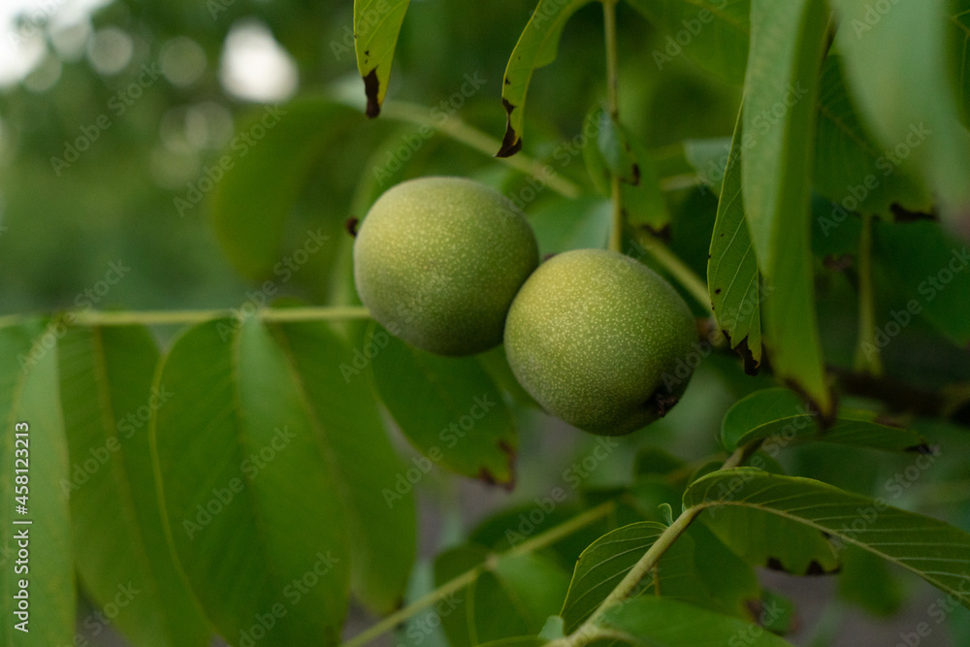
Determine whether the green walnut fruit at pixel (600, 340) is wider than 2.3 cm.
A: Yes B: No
A
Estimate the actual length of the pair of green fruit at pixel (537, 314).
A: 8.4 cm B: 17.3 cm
A
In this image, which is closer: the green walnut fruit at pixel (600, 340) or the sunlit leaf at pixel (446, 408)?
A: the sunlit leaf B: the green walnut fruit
B
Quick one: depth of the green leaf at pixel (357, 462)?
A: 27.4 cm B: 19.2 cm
A
